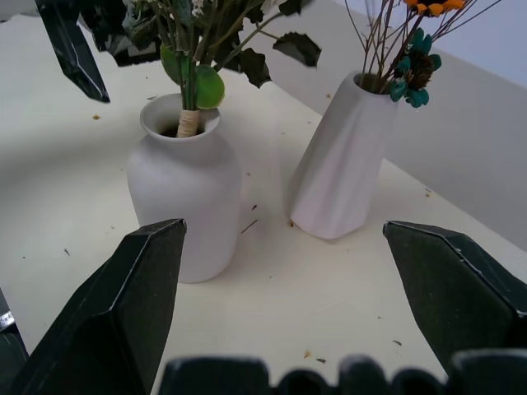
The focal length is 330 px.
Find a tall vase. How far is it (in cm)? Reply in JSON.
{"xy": [187, 178], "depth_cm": 19.7}
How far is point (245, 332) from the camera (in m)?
0.254
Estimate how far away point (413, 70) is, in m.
0.209
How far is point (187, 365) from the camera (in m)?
0.056
